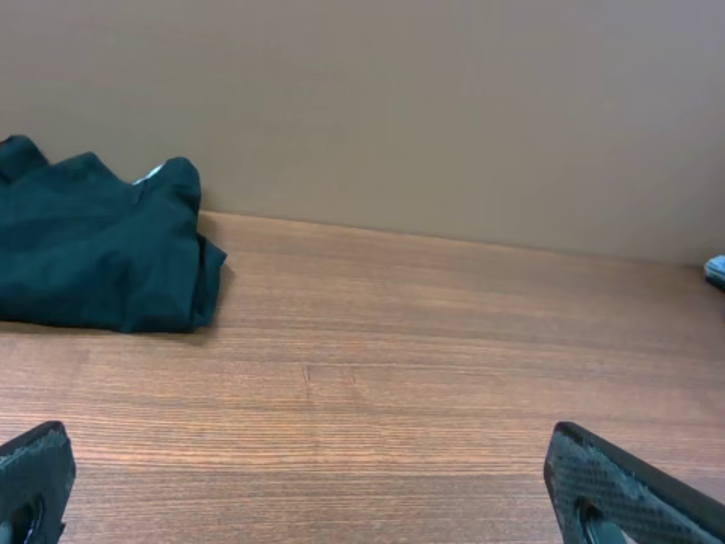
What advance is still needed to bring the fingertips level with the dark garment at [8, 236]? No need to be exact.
0.29 m
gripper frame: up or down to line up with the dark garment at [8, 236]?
down
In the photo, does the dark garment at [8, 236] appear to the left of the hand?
yes
